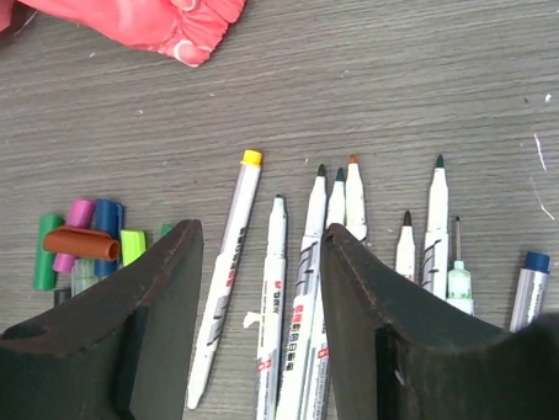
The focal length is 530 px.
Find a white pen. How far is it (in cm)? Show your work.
Pixel: (225, 265)
Endpoints: (190, 408), (254, 150)
Apparent size = √((254 − 190)² + (408 − 150)²) = 266 px
Real size ≈ 12.9 cm
Depth = focal length × real size / apparent size = 530 × 12.9 / 266 = 25.7 cm
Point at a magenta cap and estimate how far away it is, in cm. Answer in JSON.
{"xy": [80, 213], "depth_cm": 29.0}
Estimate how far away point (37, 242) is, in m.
0.30
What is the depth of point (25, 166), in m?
0.32
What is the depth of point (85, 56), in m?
0.32
